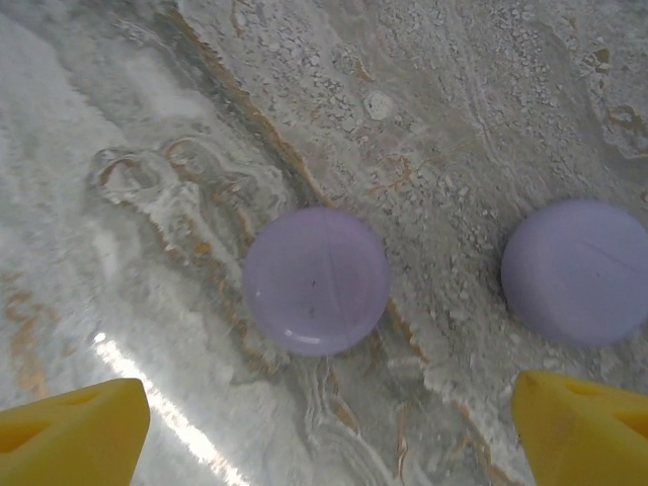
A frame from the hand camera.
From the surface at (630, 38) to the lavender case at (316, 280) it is 14.7 centimetres.
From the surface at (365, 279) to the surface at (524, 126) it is 8.5 centimetres.
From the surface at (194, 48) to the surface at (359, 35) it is 6.2 centimetres.
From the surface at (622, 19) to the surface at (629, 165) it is 5.4 centimetres.
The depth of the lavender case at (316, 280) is 12.7 centimetres.
